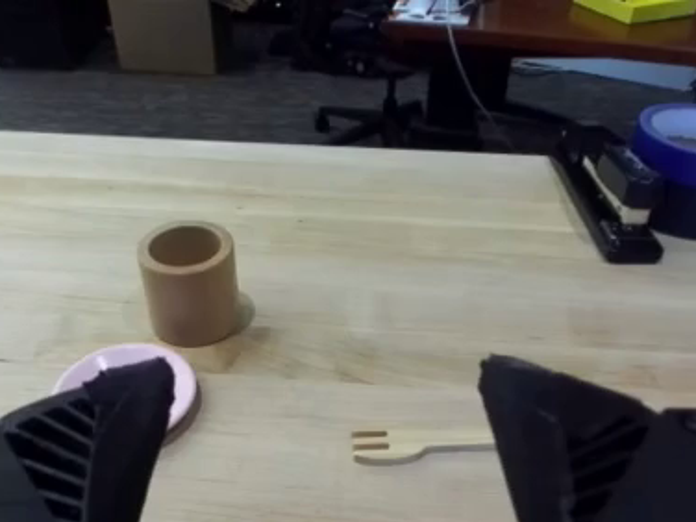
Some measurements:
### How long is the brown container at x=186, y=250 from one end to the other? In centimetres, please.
7.7

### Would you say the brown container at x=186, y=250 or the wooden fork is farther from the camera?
brown container

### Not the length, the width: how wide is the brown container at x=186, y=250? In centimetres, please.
5.4

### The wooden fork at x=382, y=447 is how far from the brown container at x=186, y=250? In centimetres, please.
17.6

